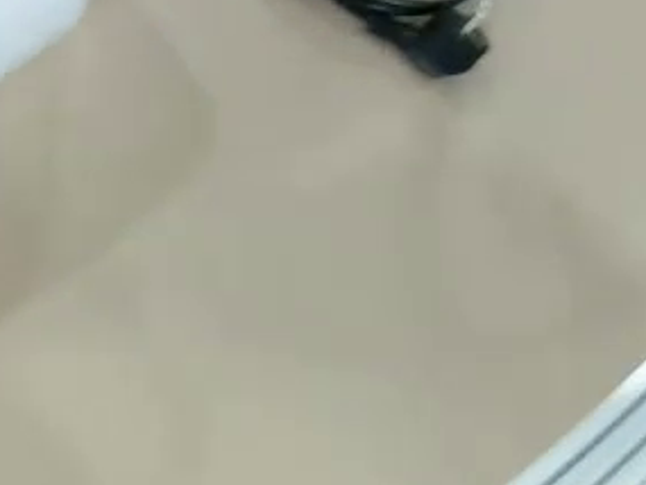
- the spot at (629, 46) distance to camera (centimeters): 53.8
- the spot at (545, 234) z-depth (centimeters): 48.6
- depth to the spot at (409, 125) (centimeters): 47.7
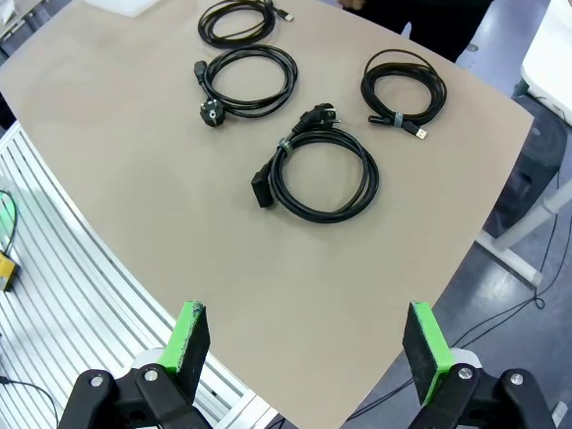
- the spot at (304, 160) distance to camera (centimeters): 49.8
- the spot at (119, 236) z-depth (centimeters): 48.6
- depth to the spot at (132, 24) (centimeters): 68.8
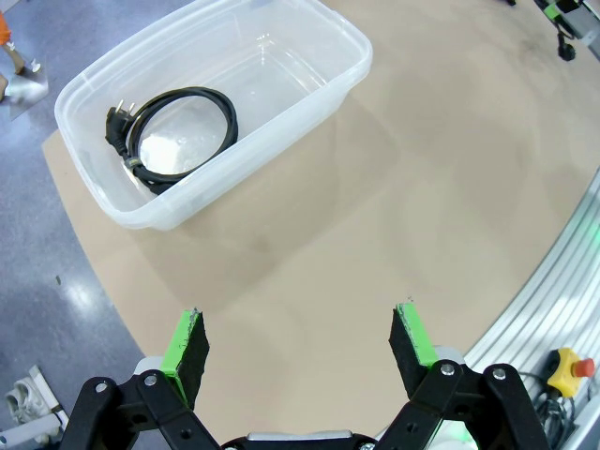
- the spot at (326, 310) distance to camera (centimeters): 37.8
- the spot at (148, 347) z-depth (centimeters): 35.3
- depth to the spot at (84, 54) (centimeters): 148.9
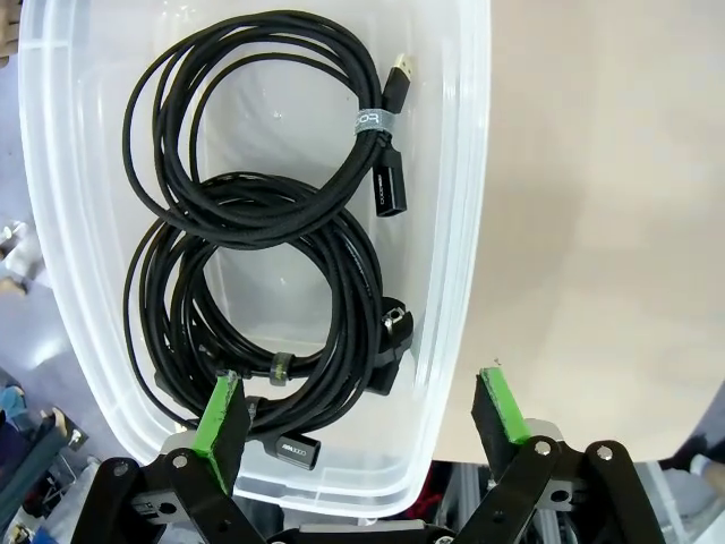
- the spot at (511, 470) distance to camera (centimeters): 8.6
- the spot at (589, 139) z-depth (centimeters): 22.3
- depth to the spot at (320, 24) (centimeters): 18.5
